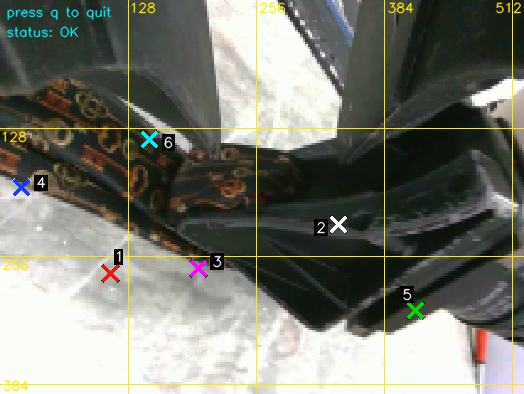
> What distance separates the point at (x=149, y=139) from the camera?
16.8 centimetres
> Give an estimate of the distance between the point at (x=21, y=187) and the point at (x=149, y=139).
5.6 centimetres
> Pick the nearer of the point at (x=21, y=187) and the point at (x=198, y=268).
the point at (x=21, y=187)
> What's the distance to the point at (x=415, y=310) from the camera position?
14.7 centimetres
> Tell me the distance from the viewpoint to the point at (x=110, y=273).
14.9 centimetres
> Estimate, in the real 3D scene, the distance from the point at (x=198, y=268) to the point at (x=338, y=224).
8.3 centimetres
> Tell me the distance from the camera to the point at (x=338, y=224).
13.2 centimetres
